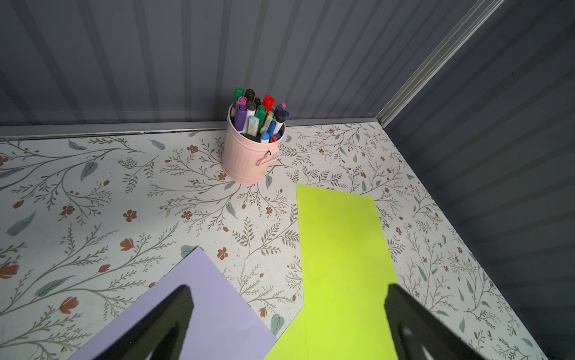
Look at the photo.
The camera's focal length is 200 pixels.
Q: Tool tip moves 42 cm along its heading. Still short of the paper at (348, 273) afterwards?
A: Nope.
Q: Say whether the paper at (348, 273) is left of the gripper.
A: Nope.
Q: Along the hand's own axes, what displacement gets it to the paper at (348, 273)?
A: Right: 11.5 cm, then down: 22.9 cm, then forward: 20.1 cm.
